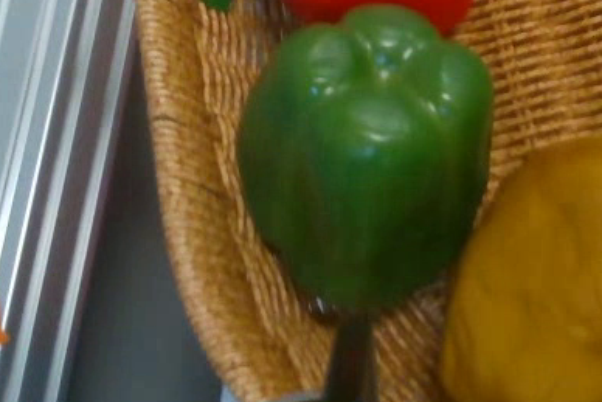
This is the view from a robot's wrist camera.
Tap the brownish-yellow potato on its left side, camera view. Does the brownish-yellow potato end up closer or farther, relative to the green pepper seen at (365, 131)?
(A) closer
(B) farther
(B)
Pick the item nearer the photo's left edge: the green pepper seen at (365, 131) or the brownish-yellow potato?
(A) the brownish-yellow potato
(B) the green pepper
(B)
